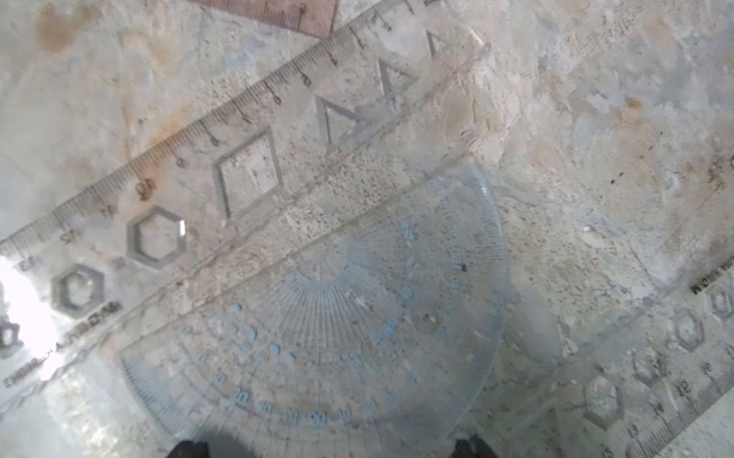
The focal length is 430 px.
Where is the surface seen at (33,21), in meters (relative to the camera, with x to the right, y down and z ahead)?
(-0.087, -0.051, 0.101)

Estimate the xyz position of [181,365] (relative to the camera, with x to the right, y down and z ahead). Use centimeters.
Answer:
(-4.4, 3.0, 9.7)

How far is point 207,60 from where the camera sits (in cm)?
11.1

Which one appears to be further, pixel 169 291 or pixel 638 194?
pixel 638 194

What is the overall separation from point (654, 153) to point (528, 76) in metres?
0.049

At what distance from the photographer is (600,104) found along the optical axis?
0.475 ft

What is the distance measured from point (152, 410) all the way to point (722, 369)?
164 mm

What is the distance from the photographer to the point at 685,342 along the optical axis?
0.140m

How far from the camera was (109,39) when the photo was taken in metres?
0.105

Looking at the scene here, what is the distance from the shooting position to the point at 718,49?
164 mm

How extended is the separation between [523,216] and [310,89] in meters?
0.071

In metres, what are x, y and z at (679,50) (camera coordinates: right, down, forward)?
(0.107, -0.058, 0.158)

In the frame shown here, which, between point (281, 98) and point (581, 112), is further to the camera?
point (581, 112)

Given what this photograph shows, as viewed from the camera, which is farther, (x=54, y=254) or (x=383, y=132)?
(x=383, y=132)

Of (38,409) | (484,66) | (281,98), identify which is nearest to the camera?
(38,409)

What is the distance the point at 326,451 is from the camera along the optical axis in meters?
0.104

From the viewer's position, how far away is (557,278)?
0.130 meters

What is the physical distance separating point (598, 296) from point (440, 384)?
5.5 centimetres

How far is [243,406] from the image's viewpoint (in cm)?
10.0

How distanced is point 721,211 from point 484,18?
9.8 centimetres

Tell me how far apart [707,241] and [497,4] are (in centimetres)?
9.7

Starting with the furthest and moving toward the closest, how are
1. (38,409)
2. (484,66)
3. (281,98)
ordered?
1. (484,66)
2. (281,98)
3. (38,409)

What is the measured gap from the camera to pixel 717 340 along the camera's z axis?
0.143m
